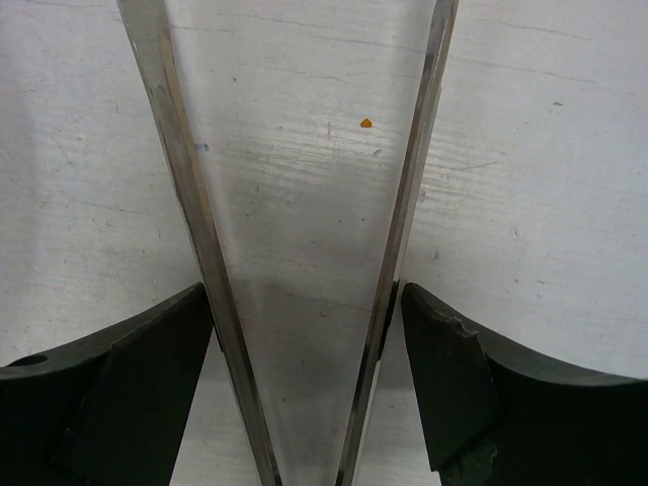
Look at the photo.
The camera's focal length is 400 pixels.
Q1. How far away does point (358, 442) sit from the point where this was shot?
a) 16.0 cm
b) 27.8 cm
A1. a)

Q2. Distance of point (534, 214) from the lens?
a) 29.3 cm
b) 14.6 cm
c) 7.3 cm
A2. b)

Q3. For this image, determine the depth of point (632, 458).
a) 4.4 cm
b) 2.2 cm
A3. a)

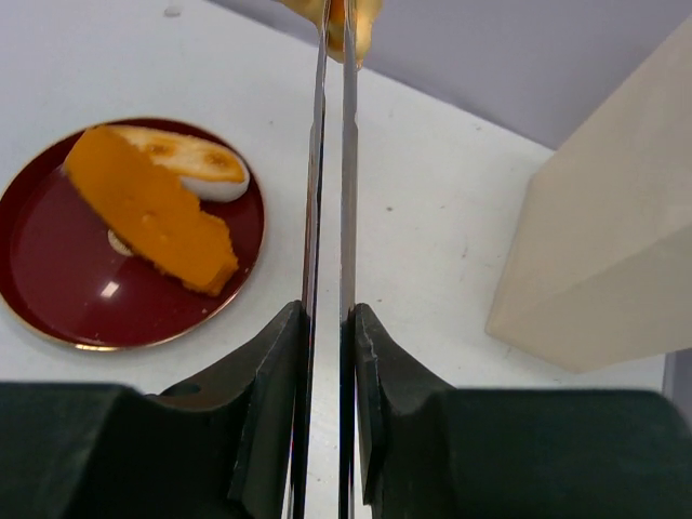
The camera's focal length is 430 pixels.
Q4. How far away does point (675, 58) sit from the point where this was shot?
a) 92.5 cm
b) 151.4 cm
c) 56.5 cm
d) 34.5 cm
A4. d)

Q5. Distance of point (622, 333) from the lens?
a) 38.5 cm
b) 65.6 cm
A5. a)

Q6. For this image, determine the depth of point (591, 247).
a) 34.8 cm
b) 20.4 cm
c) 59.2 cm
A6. a)

